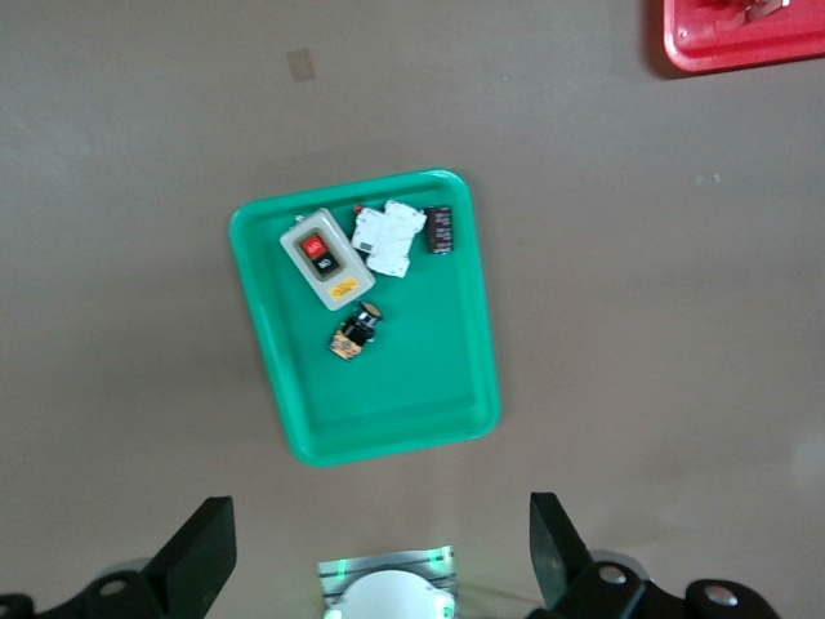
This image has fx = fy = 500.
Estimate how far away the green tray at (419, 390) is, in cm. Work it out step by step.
True size ≈ 33.0 cm
Edge pixels: (344, 184), (393, 453)
Apparent size = √((393 - 344)² + (453 - 184)²) = 273 px
Distance from the camera = focal length × true size / apparent size = 500 × 33.0 / 273 = 60.4 cm
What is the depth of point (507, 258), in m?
0.59
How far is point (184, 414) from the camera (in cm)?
62.3
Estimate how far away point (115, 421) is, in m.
0.62
